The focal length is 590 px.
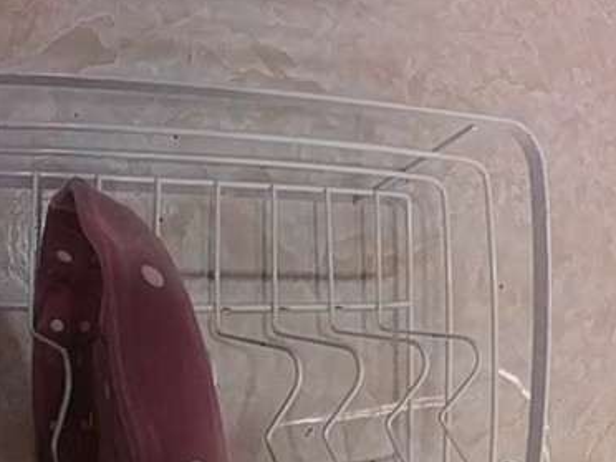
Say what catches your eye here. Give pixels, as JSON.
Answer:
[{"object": "dotted plate", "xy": [128, 409]}]

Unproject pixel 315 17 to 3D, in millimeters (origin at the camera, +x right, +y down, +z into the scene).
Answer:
(6, -132, 346)

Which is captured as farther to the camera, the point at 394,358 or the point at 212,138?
the point at 394,358

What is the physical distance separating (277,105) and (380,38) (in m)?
0.088

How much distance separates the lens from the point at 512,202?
1.273 feet

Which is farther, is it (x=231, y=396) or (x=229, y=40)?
(x=229, y=40)

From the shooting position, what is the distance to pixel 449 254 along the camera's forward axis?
36.3cm

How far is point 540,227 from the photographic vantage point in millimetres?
396

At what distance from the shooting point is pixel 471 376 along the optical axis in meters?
0.361

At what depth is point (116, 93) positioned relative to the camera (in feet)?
0.971

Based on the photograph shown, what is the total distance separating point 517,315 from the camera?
1.249ft

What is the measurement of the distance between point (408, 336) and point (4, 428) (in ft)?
0.767

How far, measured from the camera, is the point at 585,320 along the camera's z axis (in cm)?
40.6

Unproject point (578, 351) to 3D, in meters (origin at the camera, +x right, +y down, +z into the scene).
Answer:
(0.203, 0.090, 0.401)

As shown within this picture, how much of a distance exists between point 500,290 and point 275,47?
8.39 inches

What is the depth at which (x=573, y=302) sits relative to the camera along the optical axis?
1.323 ft

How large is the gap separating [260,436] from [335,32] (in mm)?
243

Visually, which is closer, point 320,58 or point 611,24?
point 320,58
